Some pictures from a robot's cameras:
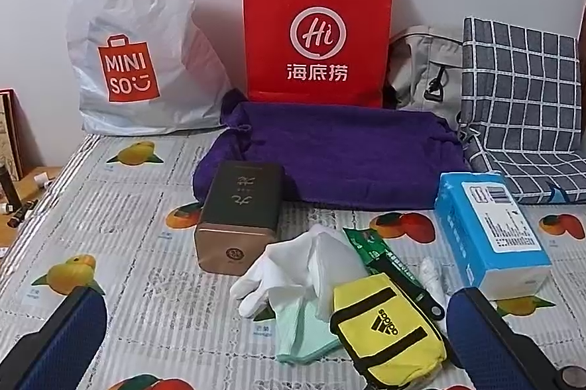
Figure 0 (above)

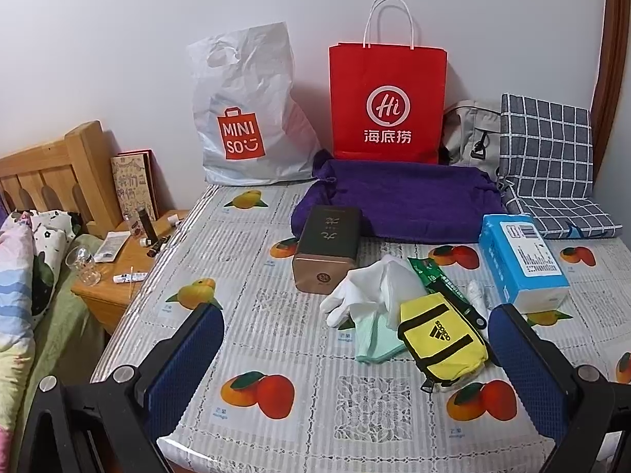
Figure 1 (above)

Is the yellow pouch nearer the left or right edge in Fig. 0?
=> right
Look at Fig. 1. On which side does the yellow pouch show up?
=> right
